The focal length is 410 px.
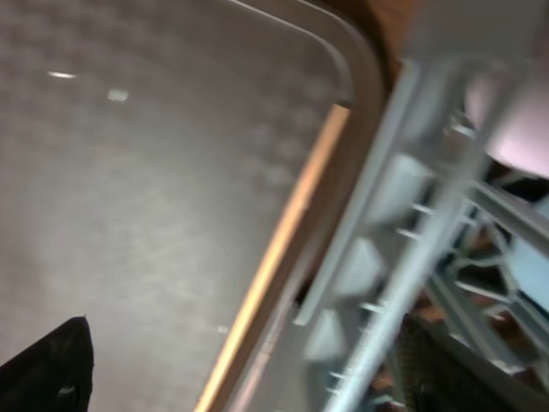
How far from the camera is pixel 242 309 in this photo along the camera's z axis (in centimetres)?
26.1

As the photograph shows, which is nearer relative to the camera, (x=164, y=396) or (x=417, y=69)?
(x=417, y=69)

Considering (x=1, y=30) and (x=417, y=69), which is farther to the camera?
(x=1, y=30)

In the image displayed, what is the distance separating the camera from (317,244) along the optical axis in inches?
9.43

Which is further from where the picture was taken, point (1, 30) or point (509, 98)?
point (1, 30)

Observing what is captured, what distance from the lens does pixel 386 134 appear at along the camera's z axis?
0.179 meters

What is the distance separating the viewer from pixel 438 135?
0.163m

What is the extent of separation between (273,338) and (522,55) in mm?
207

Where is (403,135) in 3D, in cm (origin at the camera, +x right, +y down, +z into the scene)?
(5.3, -2.9, 16.9)

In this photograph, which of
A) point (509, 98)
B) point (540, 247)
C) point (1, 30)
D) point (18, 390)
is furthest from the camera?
point (1, 30)

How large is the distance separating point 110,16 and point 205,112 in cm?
6.8

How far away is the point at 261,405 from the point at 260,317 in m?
0.066

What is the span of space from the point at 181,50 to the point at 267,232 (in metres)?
0.111

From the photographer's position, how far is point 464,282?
0.239 m

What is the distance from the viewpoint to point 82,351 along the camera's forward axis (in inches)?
3.14

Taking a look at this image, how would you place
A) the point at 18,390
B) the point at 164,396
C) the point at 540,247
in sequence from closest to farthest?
the point at 18,390
the point at 540,247
the point at 164,396

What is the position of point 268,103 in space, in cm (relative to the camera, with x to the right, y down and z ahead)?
(-0.3, -5.5, 21.5)

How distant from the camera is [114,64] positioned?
20.9cm

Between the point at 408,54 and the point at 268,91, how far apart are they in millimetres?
72

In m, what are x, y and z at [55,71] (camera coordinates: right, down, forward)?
(-0.119, -0.073, 0.211)

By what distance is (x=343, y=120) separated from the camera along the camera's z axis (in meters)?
0.217

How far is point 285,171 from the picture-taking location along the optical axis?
0.746ft
